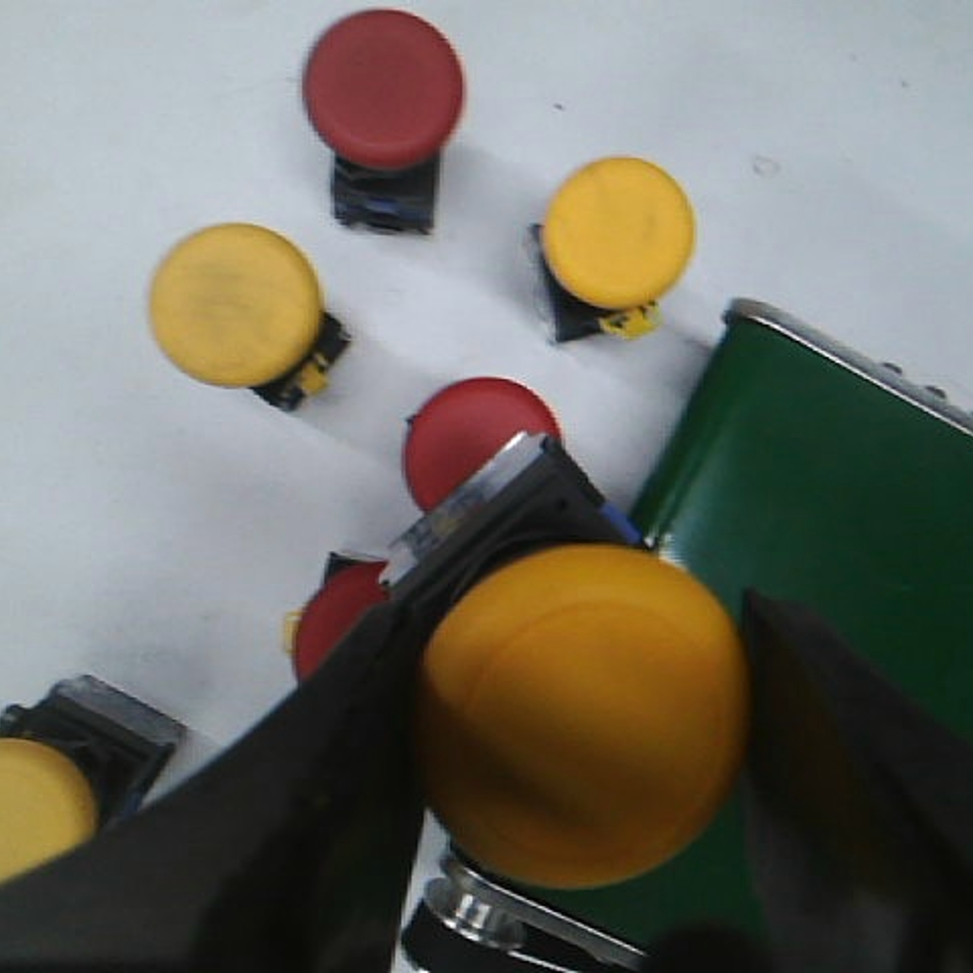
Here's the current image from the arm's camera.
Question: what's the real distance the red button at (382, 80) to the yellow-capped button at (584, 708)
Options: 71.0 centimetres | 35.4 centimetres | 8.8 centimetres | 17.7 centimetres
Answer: 17.7 centimetres

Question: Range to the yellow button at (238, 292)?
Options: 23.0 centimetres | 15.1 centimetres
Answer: 23.0 centimetres

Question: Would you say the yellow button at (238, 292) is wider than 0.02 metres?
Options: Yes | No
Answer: Yes

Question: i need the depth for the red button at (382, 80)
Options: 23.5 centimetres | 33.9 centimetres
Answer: 23.5 centimetres

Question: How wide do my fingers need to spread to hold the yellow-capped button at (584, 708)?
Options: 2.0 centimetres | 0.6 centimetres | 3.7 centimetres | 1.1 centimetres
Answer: 3.7 centimetres

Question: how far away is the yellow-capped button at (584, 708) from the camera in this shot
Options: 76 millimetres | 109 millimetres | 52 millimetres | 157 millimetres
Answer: 109 millimetres

